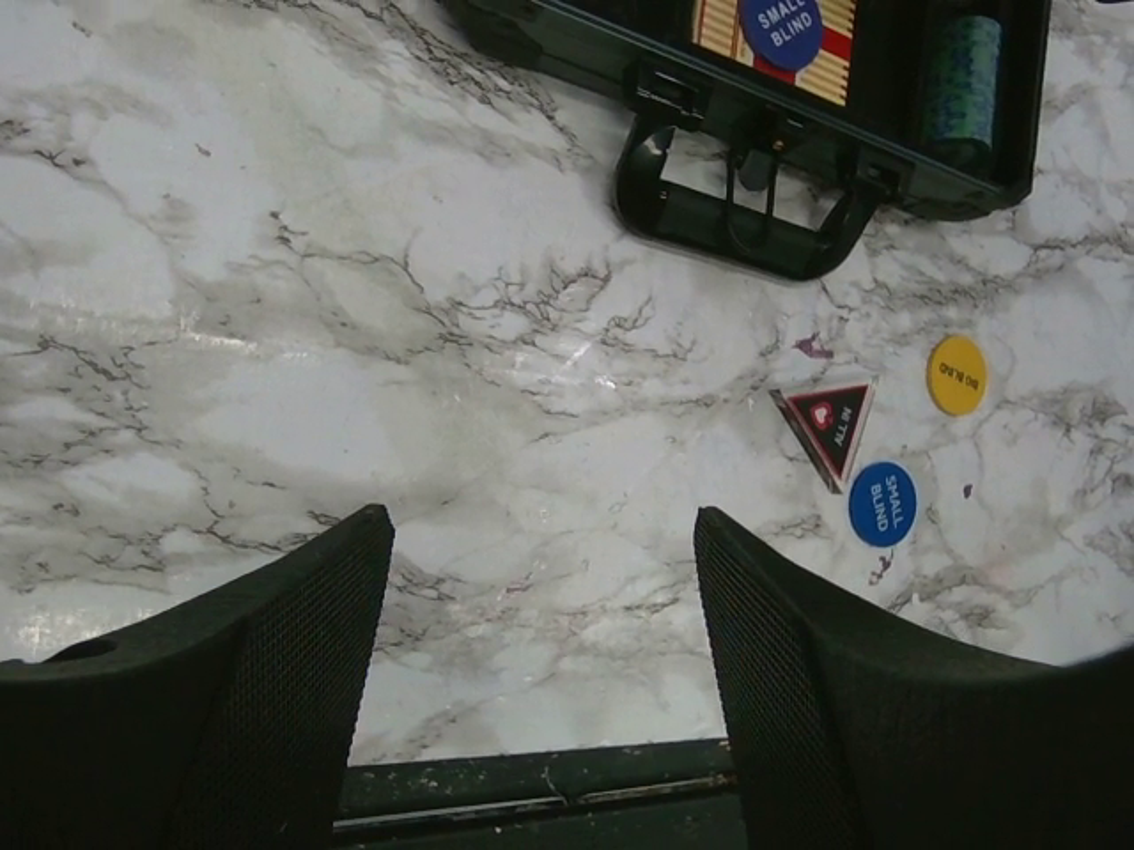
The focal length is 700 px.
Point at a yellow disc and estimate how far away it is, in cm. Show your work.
Location: (959, 372)
Endpoints: (957, 337), (957, 415)
Size in the image = 415 - 337 = 78 px
Actual size ≈ 4.7 cm
Distance from the camera = focal length * actual size / size in the image = 700 * 4.7 / 78 = 42.2 cm
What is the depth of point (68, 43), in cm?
24.7
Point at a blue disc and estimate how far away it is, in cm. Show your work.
Location: (883, 494)
Endpoints: (883, 463), (883, 546)
Size in the image = 546 - 463 = 83 px
Actual size ≈ 4.8 cm
Distance from the camera = focal length * actual size / size in the image = 700 * 4.8 / 83 = 40.5 cm
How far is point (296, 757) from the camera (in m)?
0.099
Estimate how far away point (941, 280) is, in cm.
41.7
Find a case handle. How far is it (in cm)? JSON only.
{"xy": [683, 216], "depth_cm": 32.4}
